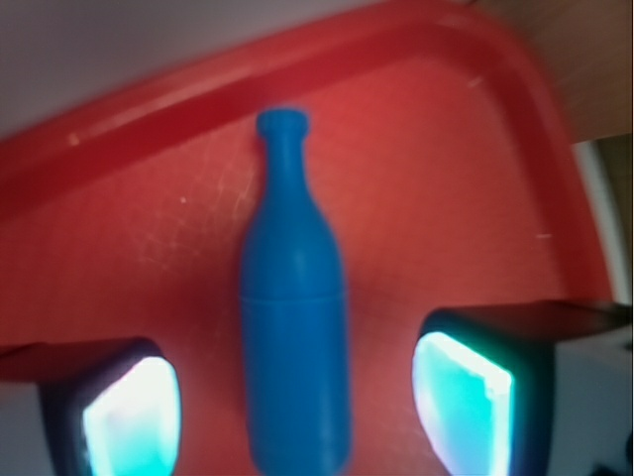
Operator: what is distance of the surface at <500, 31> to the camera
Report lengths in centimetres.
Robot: 11.3 cm.
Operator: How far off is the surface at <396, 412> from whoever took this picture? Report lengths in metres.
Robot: 0.125 m.
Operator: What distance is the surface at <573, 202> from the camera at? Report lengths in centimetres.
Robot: 12.4 cm.
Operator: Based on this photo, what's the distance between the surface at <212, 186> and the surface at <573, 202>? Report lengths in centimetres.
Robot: 14.1 cm.
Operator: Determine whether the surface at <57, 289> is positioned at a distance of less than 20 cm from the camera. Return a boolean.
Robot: True
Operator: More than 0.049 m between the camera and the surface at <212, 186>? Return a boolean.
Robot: True
